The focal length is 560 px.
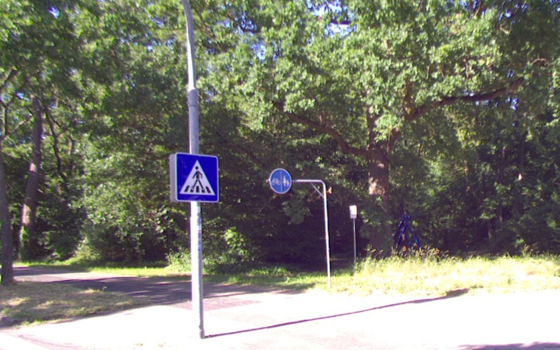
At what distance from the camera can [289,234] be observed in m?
23.2

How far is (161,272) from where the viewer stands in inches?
1020

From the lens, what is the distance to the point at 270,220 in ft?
69.7

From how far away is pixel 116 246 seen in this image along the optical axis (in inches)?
1174

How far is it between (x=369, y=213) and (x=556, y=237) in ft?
34.5

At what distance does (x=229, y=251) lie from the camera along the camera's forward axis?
22878 millimetres

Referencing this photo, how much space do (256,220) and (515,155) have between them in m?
25.1

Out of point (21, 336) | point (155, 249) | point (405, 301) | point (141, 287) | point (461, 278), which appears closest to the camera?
point (21, 336)

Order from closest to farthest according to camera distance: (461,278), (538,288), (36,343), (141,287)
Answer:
(36,343) < (538,288) < (461,278) < (141,287)

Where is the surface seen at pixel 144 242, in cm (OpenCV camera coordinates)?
(-708, 353, 3096)

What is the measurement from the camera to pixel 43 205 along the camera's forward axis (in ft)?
140

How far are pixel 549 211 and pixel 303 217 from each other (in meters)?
14.4

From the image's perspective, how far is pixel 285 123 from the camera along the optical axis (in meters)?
24.2

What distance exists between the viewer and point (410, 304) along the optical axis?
1189 cm

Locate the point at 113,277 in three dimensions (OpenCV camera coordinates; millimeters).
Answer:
(-6707, 4087, 23882)

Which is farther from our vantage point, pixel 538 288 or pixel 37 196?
pixel 37 196

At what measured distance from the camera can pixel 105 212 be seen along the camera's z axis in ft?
89.6

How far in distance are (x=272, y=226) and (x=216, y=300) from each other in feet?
35.7

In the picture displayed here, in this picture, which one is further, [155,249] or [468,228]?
[468,228]

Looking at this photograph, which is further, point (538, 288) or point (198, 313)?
point (538, 288)

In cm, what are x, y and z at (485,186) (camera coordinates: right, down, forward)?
(1400, 70, 3690)

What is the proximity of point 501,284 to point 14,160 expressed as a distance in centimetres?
3451

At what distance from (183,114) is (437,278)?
8.99 m
